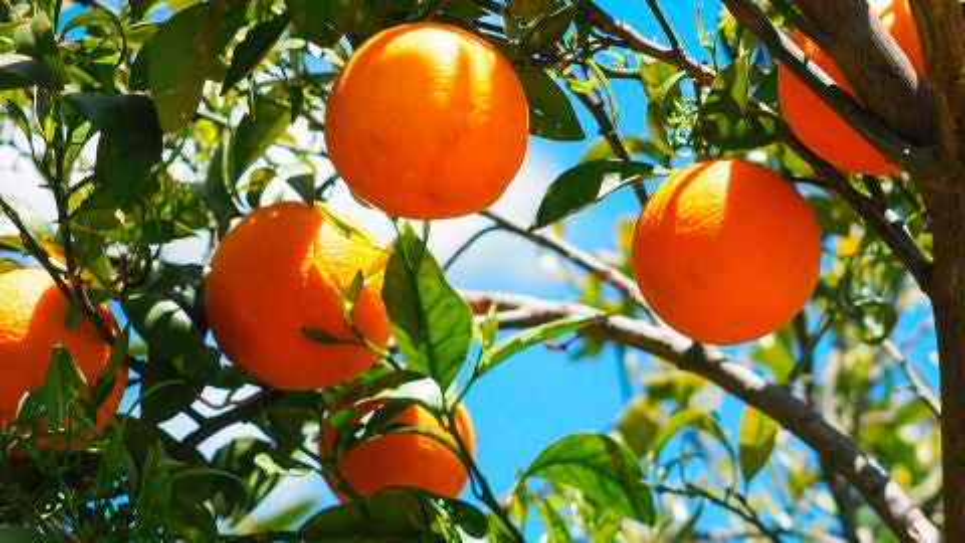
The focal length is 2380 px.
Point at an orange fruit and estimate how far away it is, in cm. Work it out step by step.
Pixel: (427, 121)
Edge pixels: (328, 103), (525, 139)
Size in the image = sqrt((525 - 328)^2 + (139 - 103)^2) = 200 px
Actual size ≈ 7.2 cm
Depth = focal length * actual size / size in the image = 2380 * 7.2 / 200 = 85.7 cm
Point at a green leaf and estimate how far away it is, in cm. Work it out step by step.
Pixel: (425, 312)
Edge pixels: (407, 224), (447, 387)
Size in the image = sqrt((447 - 407)^2 + (387 - 224)^2) = 168 px
Actual size ≈ 6.9 cm
Depth = focal length * actual size / size in the image = 2380 * 6.9 / 168 = 97.8 cm
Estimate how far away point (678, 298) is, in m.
0.907
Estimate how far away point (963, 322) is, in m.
0.843
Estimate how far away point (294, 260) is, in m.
1.030
